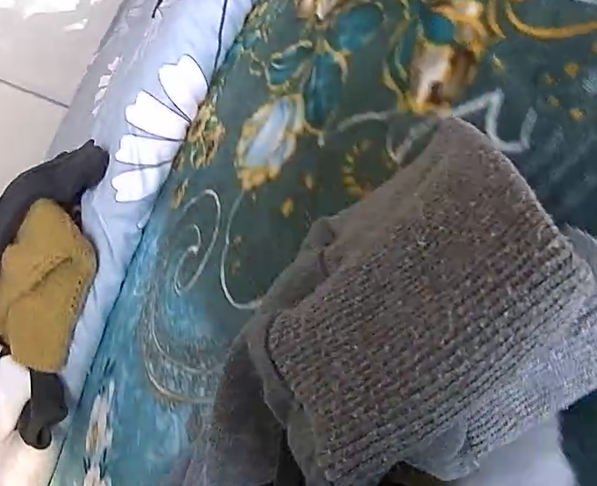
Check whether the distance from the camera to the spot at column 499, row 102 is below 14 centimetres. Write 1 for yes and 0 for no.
0

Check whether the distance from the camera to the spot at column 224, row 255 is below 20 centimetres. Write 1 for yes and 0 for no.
0

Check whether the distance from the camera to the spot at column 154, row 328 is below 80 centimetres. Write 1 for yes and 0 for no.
1

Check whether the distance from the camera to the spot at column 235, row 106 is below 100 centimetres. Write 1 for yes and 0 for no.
1

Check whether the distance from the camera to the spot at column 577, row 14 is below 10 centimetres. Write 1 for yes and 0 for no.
0

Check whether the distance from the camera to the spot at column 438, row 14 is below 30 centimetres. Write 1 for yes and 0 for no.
1

